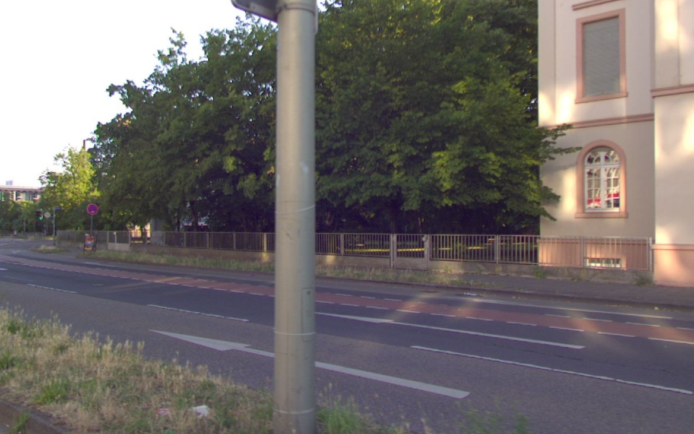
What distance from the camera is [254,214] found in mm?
31708

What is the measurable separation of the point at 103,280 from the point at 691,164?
16.3 m

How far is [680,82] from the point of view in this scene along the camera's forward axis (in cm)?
1535

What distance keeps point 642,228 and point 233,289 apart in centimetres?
1282

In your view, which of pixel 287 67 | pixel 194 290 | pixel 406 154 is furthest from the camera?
pixel 406 154

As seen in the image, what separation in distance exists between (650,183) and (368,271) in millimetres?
9053

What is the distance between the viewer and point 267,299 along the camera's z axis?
13.0m

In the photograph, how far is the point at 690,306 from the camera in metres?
12.5

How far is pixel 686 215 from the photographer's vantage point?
15219 millimetres

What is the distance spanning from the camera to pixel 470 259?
30.3 meters

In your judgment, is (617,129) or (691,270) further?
(617,129)

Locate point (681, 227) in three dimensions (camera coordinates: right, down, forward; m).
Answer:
(8.07, 0.24, 15.28)

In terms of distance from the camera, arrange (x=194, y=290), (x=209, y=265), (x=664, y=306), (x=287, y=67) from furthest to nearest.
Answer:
(x=209, y=265)
(x=194, y=290)
(x=664, y=306)
(x=287, y=67)

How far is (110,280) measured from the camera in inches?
695

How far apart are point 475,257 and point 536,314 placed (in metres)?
21.2

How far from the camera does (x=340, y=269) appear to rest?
1923 cm

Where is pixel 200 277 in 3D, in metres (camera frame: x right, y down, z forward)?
(-4.98, 1.99, 19.63)

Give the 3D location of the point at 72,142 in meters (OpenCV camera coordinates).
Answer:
(-26.21, -6.87, 54.16)

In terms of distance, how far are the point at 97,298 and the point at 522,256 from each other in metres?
11.9

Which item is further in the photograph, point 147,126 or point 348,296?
point 147,126

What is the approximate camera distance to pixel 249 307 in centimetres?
1145

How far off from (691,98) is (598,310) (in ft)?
21.0

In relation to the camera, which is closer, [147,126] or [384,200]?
[384,200]
